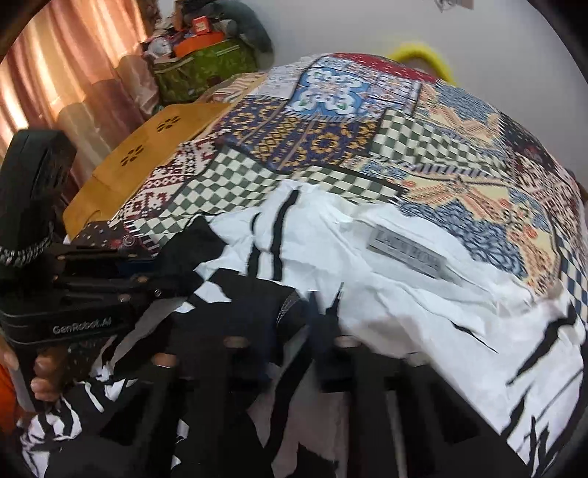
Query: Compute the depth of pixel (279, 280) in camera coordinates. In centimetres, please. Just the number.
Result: 13.6
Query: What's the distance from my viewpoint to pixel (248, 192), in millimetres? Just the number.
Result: 292
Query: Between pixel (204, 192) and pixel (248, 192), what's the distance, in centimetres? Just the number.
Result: 6.3
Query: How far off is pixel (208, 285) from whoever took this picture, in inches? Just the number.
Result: 5.6
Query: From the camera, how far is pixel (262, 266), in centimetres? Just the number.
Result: 14.6
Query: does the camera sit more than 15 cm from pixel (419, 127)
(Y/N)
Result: Y
